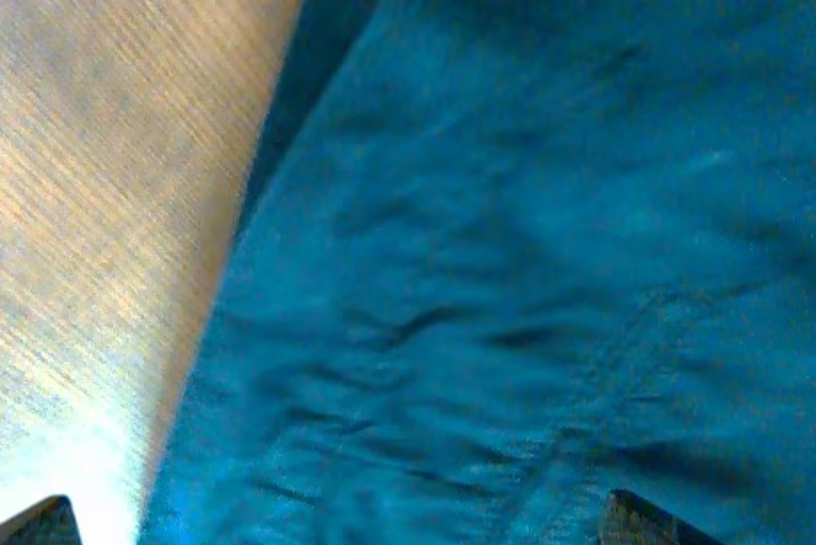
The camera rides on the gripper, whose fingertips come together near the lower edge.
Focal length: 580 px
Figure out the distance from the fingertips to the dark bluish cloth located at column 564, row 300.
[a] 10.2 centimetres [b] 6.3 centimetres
[a] 10.2 centimetres
